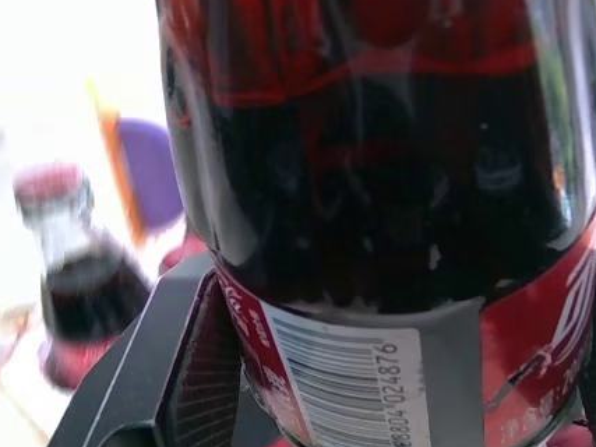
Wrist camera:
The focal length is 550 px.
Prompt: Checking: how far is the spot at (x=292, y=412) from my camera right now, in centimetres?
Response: About 7.1 centimetres.

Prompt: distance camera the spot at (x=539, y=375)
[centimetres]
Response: Approximately 6.5 centimetres.

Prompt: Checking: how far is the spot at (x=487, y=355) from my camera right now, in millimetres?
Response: Roughly 60 millimetres from the viewpoint.

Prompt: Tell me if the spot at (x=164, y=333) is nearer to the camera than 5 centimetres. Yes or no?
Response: No

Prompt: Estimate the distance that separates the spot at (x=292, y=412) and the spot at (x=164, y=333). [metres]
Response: Roughly 0.019 metres in a straight line.

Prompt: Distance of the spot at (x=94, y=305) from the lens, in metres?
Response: Maybe 0.243 metres.

